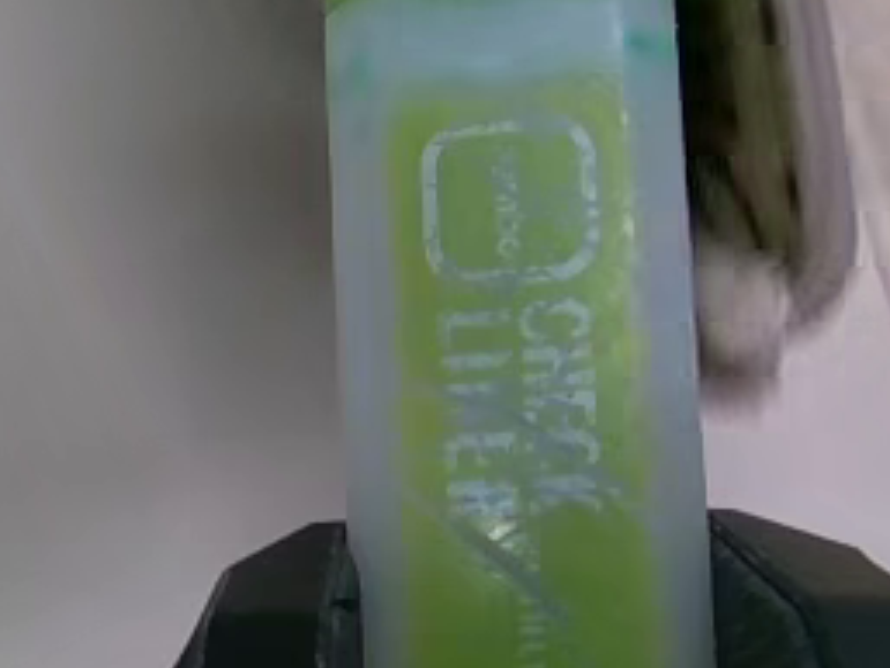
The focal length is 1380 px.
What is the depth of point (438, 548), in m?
0.087
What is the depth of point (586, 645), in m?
0.086
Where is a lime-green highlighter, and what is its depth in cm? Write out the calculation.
Location: (514, 527)
Opposite edges: (349, 407), (695, 389)
Span in the image = √((695 − 349)² + (407 − 389)²) = 346 px
Actual span ≈ 2.2 cm
Depth = focal length × actual span / span in the image = 1380 × 2.2 / 346 = 8.8 cm
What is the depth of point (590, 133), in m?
0.086
